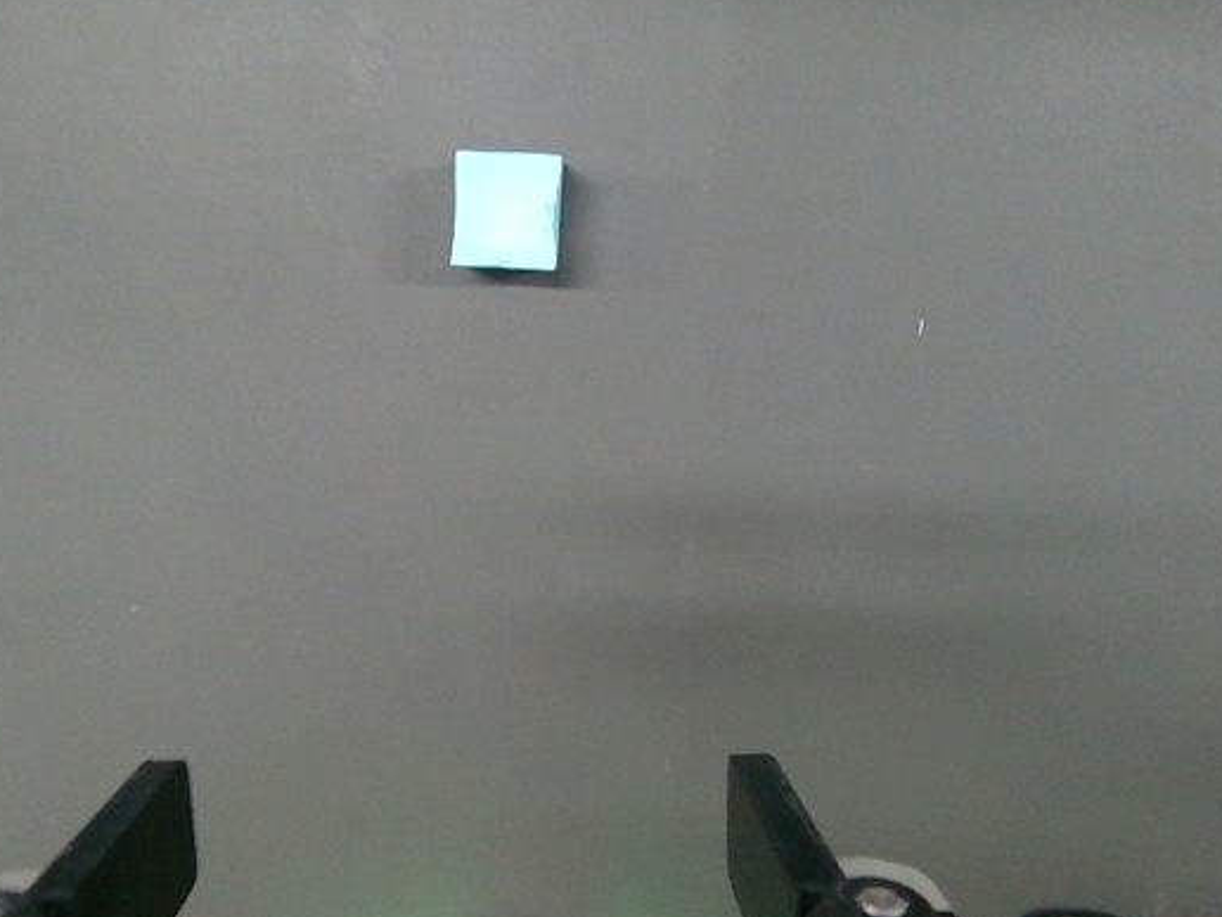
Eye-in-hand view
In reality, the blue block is 6.0 cm wide.
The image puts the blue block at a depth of 50.0 cm.
